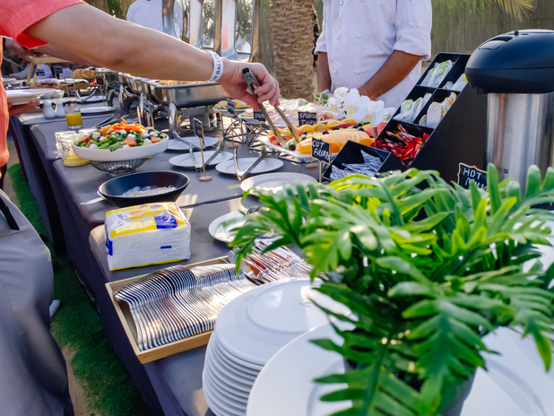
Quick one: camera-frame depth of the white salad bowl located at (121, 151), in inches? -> Maybe 74.8 in.
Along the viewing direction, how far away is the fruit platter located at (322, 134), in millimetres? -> 1855 mm.
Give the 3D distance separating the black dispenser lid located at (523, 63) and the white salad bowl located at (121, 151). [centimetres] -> Just about 133.0 cm.
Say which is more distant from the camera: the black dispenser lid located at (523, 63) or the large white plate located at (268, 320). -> The black dispenser lid is deeper.
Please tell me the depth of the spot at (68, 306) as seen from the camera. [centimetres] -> Somewhere near 251.8 cm.
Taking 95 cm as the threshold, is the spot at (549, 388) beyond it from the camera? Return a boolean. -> false
